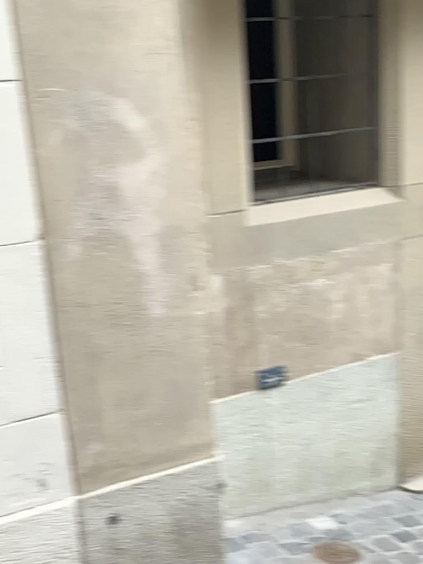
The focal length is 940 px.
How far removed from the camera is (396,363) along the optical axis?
3.71 meters

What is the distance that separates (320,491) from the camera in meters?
3.64

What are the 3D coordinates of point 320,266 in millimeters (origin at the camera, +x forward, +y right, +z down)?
(3440, 401, -56)

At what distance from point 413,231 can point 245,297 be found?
80 cm

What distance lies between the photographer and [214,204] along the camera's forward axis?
10.2ft

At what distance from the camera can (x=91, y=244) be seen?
2.56 m

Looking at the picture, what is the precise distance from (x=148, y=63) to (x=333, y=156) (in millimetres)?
1468

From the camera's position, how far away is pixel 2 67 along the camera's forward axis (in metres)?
2.37

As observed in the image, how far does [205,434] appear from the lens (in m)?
2.81

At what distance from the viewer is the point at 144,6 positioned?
254 centimetres

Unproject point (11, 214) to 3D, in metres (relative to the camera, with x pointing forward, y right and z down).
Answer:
(2.44, -0.50, -0.17)

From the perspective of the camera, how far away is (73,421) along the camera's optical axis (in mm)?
2618

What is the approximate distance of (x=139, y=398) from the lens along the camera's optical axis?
2696 millimetres

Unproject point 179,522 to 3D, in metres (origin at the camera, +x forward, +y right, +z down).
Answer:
(2.81, -0.10, 0.72)

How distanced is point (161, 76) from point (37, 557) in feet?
4.49
